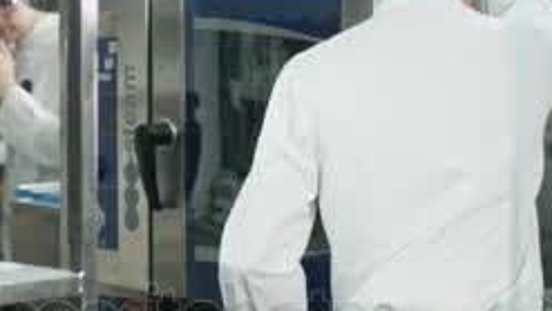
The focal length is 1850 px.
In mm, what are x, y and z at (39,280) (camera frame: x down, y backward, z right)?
(136, -1999, -257)

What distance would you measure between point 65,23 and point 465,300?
0.68 meters

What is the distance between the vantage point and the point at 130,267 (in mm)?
3515

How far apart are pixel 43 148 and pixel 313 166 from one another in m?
2.07

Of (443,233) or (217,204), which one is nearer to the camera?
(443,233)

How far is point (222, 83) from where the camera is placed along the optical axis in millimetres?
3373

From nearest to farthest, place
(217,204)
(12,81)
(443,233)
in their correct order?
1. (443,233)
2. (217,204)
3. (12,81)

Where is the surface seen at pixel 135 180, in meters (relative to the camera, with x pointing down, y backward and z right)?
(0.05, -3.49, -0.27)

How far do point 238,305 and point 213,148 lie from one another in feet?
2.93

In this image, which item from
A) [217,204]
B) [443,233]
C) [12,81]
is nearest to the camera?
[443,233]

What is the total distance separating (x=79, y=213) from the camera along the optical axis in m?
2.01

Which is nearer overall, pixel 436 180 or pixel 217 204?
pixel 436 180

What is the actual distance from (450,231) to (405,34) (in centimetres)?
28

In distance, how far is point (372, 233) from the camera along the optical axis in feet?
7.99

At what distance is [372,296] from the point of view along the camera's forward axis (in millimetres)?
2432

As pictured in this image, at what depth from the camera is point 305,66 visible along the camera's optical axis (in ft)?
8.12

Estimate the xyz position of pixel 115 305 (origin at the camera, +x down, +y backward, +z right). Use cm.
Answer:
(29, -359, -31)

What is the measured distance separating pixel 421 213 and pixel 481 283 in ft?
0.39

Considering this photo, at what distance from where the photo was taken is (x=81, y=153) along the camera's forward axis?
6.60 feet

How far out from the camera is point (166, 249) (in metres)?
3.45

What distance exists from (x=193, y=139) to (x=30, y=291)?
1435 millimetres

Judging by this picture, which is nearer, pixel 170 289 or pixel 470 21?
pixel 470 21

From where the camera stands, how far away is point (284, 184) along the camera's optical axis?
2459 mm
